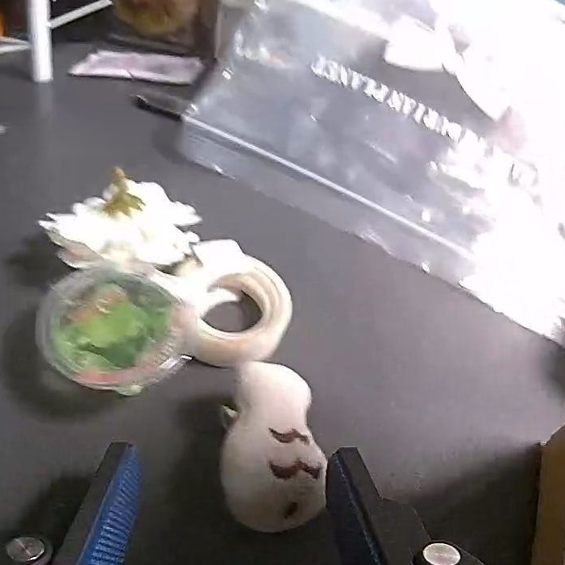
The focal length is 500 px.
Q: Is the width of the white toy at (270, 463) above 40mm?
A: No.
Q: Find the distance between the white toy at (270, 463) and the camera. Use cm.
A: Approximately 12.4cm.
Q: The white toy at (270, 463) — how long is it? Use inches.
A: It comes to about 1.8in.
